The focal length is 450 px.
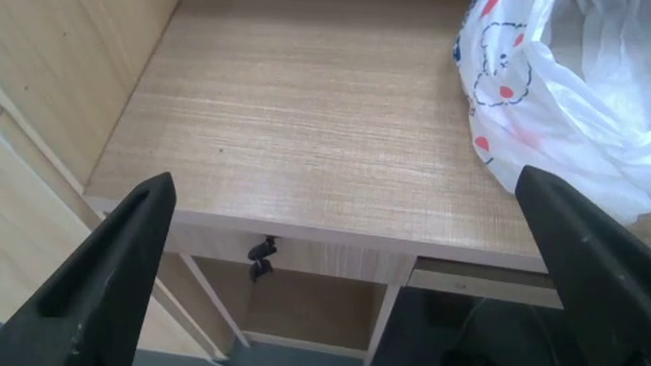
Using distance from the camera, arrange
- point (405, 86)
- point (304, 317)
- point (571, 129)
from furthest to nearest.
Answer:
point (304, 317), point (405, 86), point (571, 129)

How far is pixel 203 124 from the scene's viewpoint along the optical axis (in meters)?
0.42

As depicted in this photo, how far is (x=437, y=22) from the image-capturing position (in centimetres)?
50.3

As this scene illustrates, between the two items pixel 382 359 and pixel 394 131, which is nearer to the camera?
pixel 394 131

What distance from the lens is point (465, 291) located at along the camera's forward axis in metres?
0.47

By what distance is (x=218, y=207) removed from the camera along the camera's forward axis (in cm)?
37.7

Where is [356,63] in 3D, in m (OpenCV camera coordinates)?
(0.031, -0.123, 0.467)

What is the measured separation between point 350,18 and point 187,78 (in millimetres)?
192

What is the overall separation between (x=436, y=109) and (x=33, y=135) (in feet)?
1.13

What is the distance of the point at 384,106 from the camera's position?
435mm

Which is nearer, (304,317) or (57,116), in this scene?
(57,116)

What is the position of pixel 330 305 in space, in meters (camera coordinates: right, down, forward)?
(0.008, 0.249, 0.894)

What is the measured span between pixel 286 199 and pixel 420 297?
2.416ft

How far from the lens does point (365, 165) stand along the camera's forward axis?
399mm

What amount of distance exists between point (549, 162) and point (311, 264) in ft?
0.79

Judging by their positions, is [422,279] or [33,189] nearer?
[33,189]

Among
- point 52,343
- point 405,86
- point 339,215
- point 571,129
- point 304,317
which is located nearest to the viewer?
point 52,343

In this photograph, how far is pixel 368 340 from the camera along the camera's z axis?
80.6 cm

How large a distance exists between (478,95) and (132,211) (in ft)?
1.08

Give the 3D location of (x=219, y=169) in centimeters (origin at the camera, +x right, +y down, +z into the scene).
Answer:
(-9.5, -1.2, 39.6)

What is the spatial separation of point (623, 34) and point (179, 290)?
620 mm

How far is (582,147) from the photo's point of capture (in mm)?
324

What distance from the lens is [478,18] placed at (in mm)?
395
